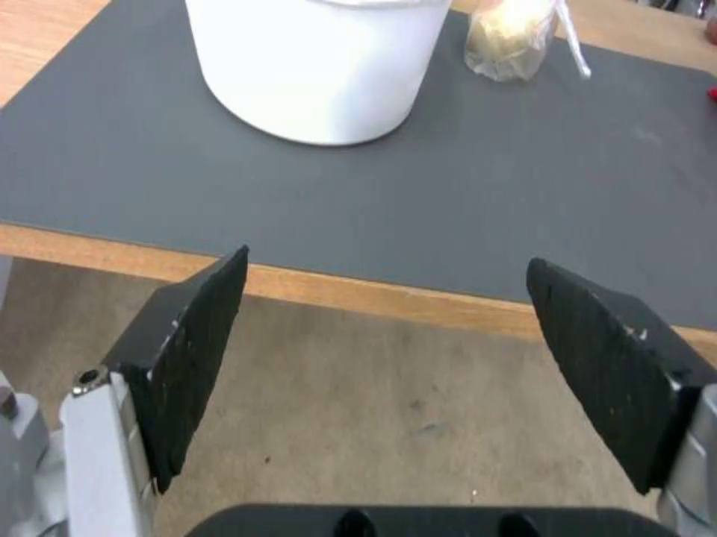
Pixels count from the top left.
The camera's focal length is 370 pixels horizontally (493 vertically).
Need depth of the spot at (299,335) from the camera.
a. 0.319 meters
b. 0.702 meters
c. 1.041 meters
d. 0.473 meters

c

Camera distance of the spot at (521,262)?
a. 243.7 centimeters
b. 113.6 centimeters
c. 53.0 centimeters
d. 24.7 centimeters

d

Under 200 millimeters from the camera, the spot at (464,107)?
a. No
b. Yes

a

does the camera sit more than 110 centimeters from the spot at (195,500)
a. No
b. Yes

a

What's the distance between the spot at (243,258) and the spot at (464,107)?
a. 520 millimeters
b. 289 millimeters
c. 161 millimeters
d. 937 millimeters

b

